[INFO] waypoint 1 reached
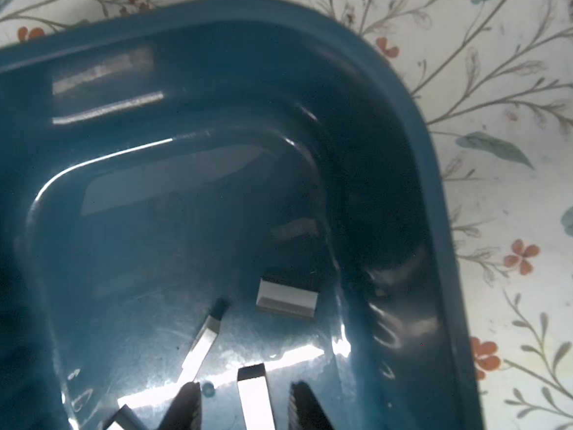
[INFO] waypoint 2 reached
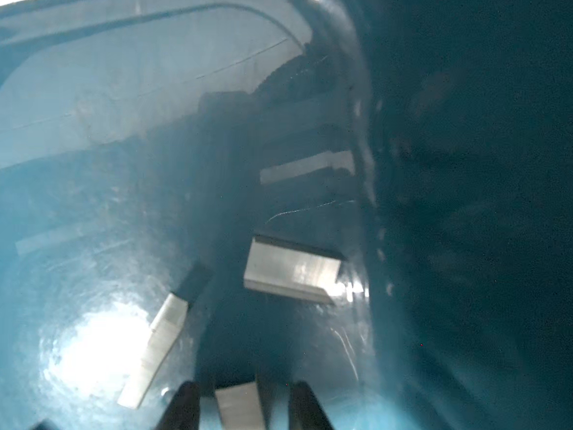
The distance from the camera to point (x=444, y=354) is 9 cm.
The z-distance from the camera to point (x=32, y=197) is 8 cm.
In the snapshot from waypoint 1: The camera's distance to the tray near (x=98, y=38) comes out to 7 cm.
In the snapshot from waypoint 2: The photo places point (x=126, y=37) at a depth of 7 cm.
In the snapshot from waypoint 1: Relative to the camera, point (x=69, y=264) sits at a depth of 14 cm.
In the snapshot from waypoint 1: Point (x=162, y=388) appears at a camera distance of 15 cm.
